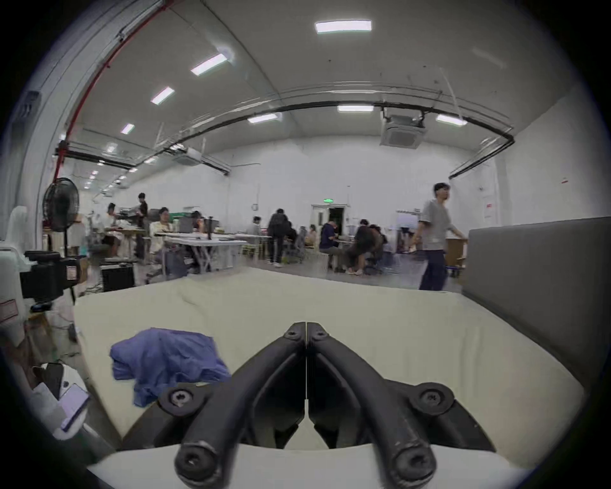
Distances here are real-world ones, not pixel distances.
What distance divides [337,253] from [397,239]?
372.2cm

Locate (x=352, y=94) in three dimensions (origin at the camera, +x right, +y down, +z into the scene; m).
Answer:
(1.431, -4.557, 4.113)

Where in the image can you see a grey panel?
(536, 263)

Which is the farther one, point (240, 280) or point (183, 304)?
point (240, 280)

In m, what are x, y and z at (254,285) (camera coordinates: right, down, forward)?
(-0.323, 0.259, 1.105)

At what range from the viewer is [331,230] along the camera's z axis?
163.48 inches

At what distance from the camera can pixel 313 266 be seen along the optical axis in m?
4.97

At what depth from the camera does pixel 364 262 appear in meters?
4.17

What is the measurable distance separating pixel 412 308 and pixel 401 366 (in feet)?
1.81

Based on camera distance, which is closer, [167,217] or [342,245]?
[167,217]

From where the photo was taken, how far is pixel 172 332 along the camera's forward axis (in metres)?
0.37

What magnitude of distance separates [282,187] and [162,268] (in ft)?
21.11

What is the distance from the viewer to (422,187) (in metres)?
6.10

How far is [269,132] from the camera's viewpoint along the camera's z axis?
7021 millimetres

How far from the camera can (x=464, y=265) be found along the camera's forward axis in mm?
3251

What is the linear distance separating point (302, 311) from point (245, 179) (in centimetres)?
866.8

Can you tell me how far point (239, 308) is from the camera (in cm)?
74.1

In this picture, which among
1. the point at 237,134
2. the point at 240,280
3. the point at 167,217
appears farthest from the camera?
the point at 237,134
